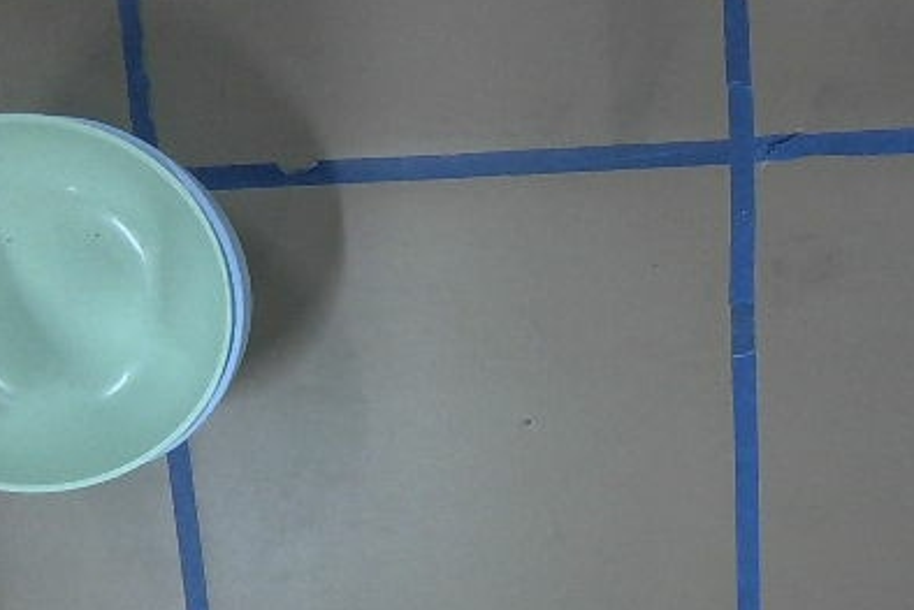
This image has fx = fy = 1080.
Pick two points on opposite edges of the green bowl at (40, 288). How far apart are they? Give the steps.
Actual size ≈ 13.5 cm
Edges: (39, 117), (39, 490)
Size in the image = 490 - 117 = 373 px
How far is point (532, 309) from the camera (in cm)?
45.5
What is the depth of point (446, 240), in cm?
45.0
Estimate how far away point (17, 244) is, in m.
0.429
